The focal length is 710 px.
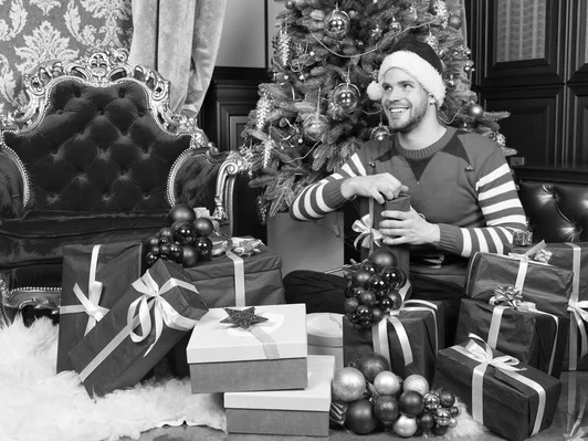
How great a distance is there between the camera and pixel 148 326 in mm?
2076

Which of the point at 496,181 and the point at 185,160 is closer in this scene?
the point at 496,181

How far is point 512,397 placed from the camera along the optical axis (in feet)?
6.08

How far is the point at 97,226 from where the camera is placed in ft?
9.39

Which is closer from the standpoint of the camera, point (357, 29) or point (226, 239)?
point (226, 239)

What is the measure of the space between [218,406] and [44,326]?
883 millimetres

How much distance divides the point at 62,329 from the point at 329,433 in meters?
0.94

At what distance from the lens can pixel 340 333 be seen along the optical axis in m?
2.32

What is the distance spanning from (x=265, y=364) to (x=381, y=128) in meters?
1.57

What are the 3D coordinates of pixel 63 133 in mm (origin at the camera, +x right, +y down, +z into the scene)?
(-1097, -416, 3387)

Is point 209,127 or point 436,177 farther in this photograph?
point 209,127

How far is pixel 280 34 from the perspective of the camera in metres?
3.52

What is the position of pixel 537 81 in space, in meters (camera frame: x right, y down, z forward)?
(1.60, -0.91, 4.62)

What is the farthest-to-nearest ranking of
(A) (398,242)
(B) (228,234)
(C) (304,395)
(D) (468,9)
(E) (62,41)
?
(D) (468,9), (E) (62,41), (B) (228,234), (A) (398,242), (C) (304,395)

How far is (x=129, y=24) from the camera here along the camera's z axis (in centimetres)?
391

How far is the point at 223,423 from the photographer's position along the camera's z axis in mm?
2012

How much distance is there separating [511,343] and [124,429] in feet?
3.78

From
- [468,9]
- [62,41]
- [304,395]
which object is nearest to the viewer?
[304,395]

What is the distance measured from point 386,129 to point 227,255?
113 centimetres

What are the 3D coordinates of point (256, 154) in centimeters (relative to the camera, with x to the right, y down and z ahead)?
(-19, -33, 354)

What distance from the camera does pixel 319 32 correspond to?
334 cm

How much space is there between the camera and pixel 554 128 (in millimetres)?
4577

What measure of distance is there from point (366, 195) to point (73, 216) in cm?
132
